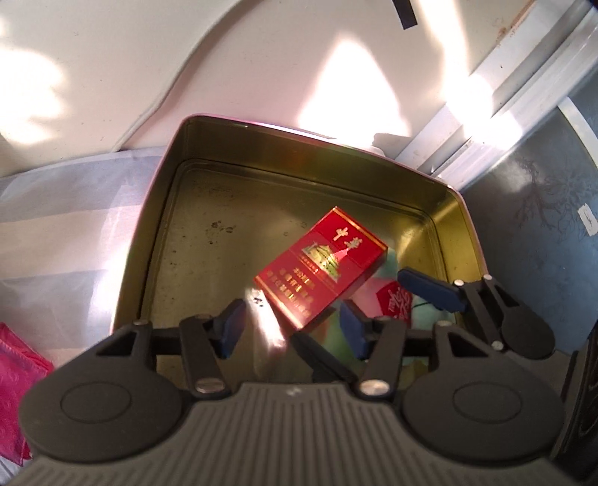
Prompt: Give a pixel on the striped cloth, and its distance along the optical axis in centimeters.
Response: (x=63, y=224), 18.6 cm

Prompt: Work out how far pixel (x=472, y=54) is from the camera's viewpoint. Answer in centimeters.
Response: 24.2 cm

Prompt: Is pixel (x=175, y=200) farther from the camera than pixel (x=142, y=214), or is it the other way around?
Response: Pixel (x=175, y=200)

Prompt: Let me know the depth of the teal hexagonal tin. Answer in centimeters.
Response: I can't answer that: there isn't a teal hexagonal tin in the photo.

